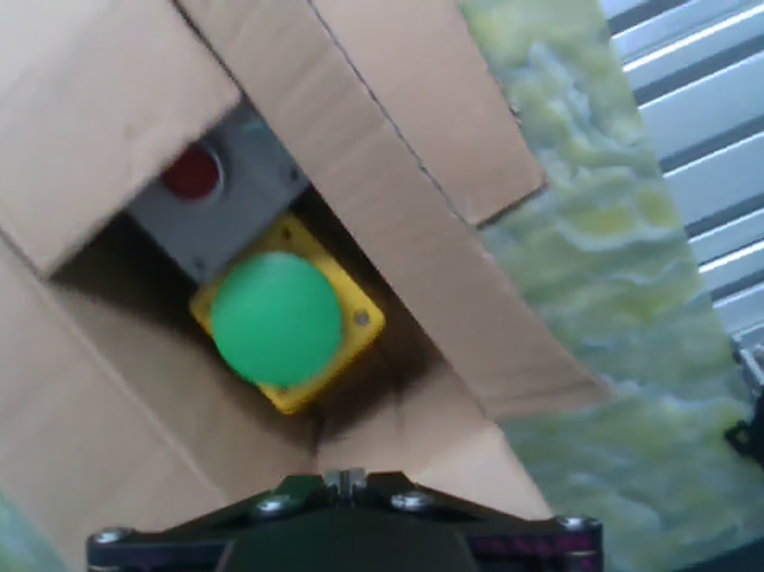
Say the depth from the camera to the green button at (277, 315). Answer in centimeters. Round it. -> 31 cm
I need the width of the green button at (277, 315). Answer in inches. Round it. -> 2 in
